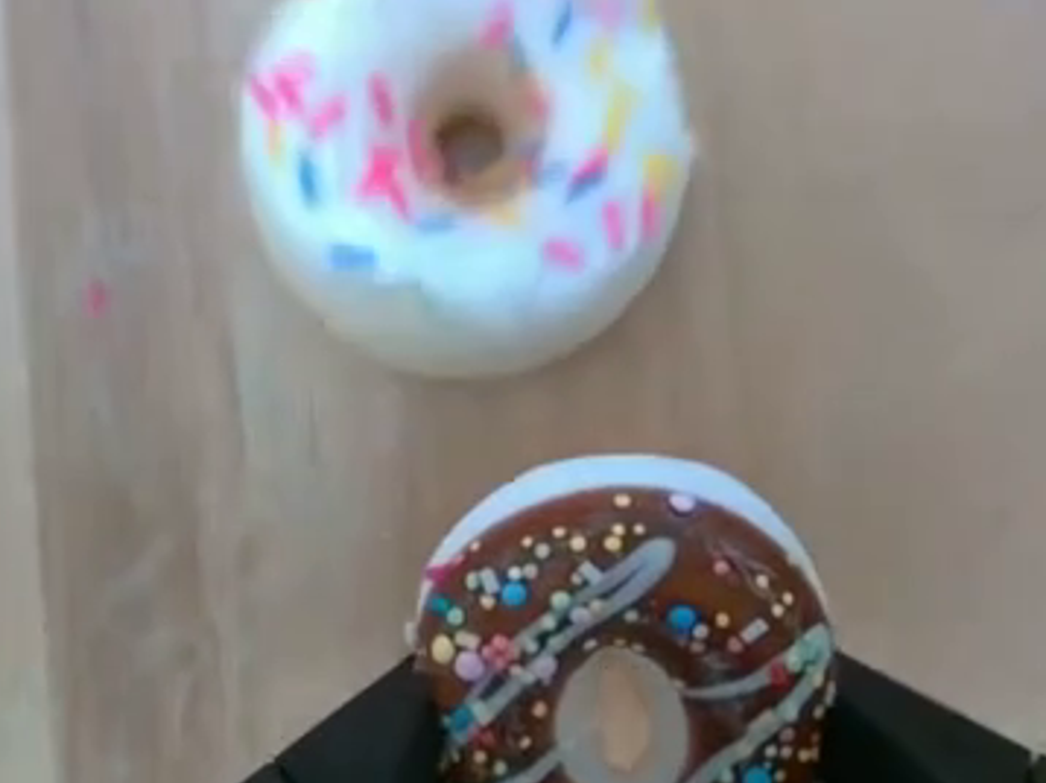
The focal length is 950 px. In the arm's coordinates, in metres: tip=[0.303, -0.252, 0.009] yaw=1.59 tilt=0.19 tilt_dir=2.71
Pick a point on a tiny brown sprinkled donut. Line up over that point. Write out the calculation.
Tiny brown sprinkled donut: pixel (620, 711)
Going straight down, the gripper lands at: (609, 667)
Offset right in the image ≈ -0.003 m
Offset up in the image ≈ 0.004 m
Image right, in the arm's axes = (cos(yaw), sin(yaw)) = (cos(1.59), sin(1.59)) = (-0.019, 1.000)
Image up, in the arm's axes = (-sin(yaw), cos(yaw)) = (-1.000, -0.019)
Move = offset right × image right + offset up × image up = -0.003 × (-0.019, 1.000) + 0.004 × (-1.000, -0.019) = (-0.004, -0.003) m
New position = tip + move = (0.303, -0.252) + (-0.004, -0.003) = (0.299, -0.255) m
Distance to move = √((-0.004)² + (-0.003)²) = 0.005 m
Lined up already (within 0.02 m)? 0.005 < 0.02, so yes
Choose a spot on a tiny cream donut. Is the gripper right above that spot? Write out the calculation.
Tiny cream donut: pixel (466, 144)
Going straight down, the gripper lands at: (609, 667)
Offset right in the image ≈ -0.016 m
Offset up in the image ≈ 0.057 m
Image right, in the arm's axes = (cos(yaw), sin(yaw)) = (cos(1.59), sin(1.59)) = (-0.019, 1.000)
Image up, in the arm's axes = (-sin(yaw), cos(yaw)) = (-1.000, -0.019)
Move = offset right × image right + offset up × image up = -0.016 × (-0.019, 1.000) + 0.057 × (-1.000, -0.019) = (-0.057, -0.017) m
New position = tip + move = (0.303, -0.252) + (-0.057, -0.017) = (0.246, -0.269) m
Distance to move = √((-0.057)² + (-0.017)²) = 0.059 m
Lined up (within 0.02 m)? 0.059 ≥ 0.02, so no
